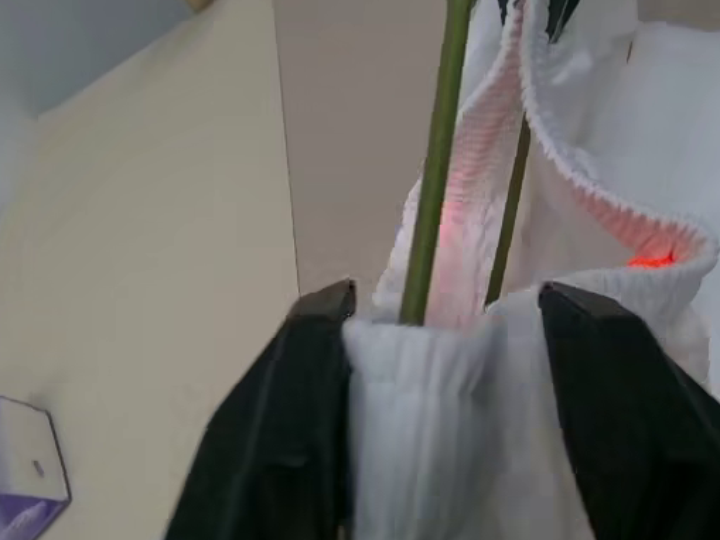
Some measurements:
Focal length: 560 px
1. For this image, is the camera closer to the spot at (511, 347) or not, when compared with the spot at (492, 139)? (Y/N)
Y
2. How far is it from the spot at (23, 462) over to the spot at (492, 139)?
0.363 m
3. Who is nearer to the camera, the spot at (378, 332) or the spot at (186, 376)?
the spot at (378, 332)
4. does the spot at (279, 214) sit closer to the lens than the spot at (460, 354) does
(Y/N)
N
5. What's the camera's distance to the spot at (23, 462)?
0.361 m
